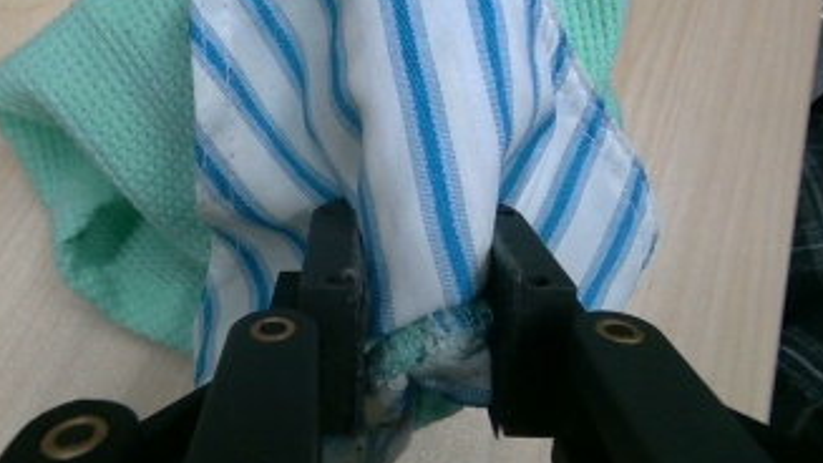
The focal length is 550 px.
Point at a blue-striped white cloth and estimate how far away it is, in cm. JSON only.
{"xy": [396, 96], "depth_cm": 8.5}
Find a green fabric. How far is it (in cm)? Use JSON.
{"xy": [84, 96], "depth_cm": 10.8}
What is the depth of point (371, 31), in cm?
8.6
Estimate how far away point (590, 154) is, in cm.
10.3
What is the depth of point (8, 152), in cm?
14.4
